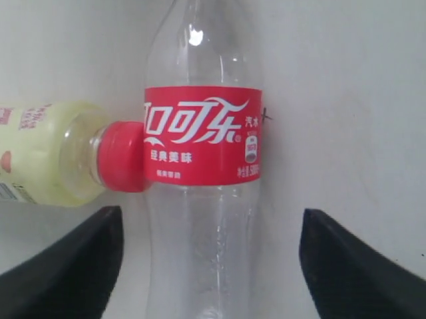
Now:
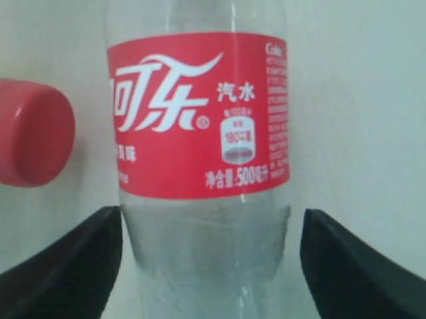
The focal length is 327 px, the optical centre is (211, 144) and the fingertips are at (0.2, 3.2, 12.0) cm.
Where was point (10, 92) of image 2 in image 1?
[123, 130]
